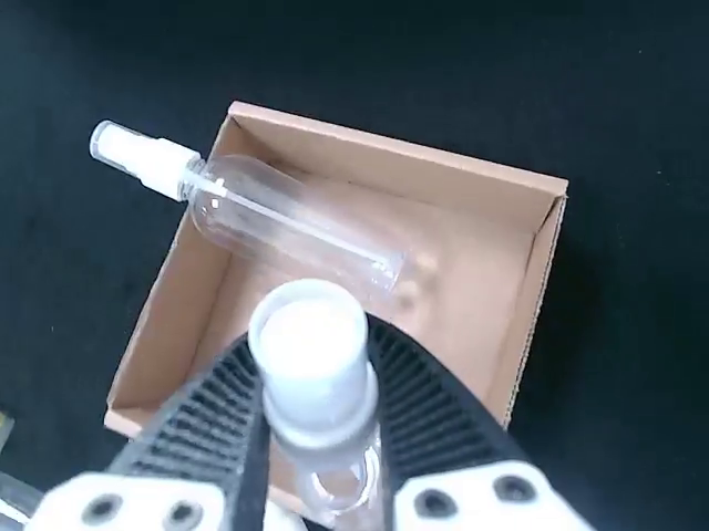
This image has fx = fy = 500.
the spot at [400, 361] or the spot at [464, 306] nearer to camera The spot at [400, 361].
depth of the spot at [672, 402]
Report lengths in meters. 0.21 meters.
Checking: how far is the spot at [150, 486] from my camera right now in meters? 0.08 meters.
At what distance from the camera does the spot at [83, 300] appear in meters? 0.28 meters.
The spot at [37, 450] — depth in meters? 0.27 meters.
